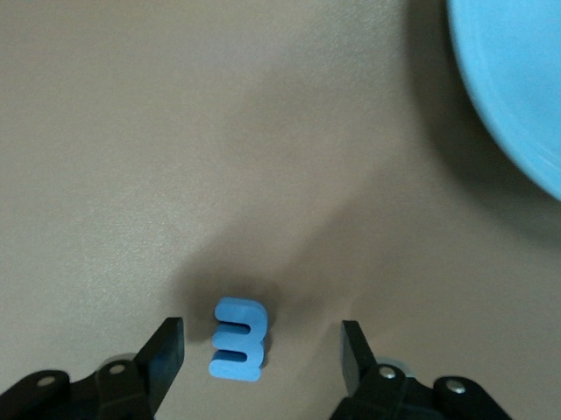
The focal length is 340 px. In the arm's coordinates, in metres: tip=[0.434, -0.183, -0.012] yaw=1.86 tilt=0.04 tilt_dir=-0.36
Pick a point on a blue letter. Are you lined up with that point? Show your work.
Blue letter: pixel (238, 339)
Going straight down, the gripper lands at: (261, 342)
Gap right in the picture ~ -0.008 m
Gap up in the picture ~ 0.007 m
Picture right, in the arm's axes = (cos(yaw), sin(yaw)) = (cos(1.86), sin(1.86)) = (-0.285, 0.958)
Picture up, in the arm's axes = (-sin(yaw), cos(yaw)) = (-0.958, -0.285)
Move = gap right * picture right + gap up * picture up = -0.008 * (-0.285, 0.958) + 0.007 * (-0.958, -0.285) = (-0.004, -0.010) m
Goal = tip + move = (0.434, -0.183) + (-0.004, -0.010) = (0.430, -0.193) m
Length of the move = sqrt((-0.004)**2 + (-0.010)**2) = 0.011 m
Lined up (within 0.02 m)? 0.011 < 0.02, so yes
